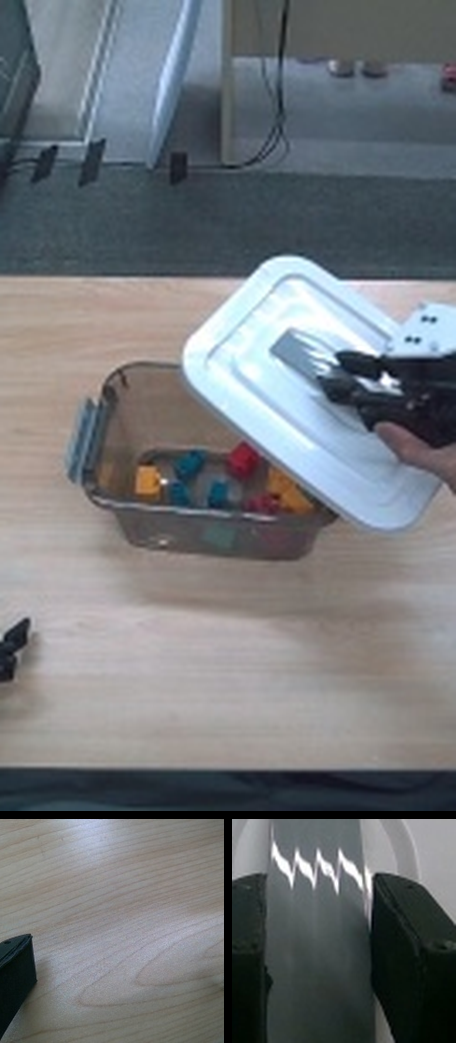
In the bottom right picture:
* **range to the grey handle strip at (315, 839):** 5.5in.
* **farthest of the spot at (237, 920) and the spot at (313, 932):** The spot at (313, 932).
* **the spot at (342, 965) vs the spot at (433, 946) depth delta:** 1.2in.
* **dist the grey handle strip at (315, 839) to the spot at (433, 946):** 2.8in.
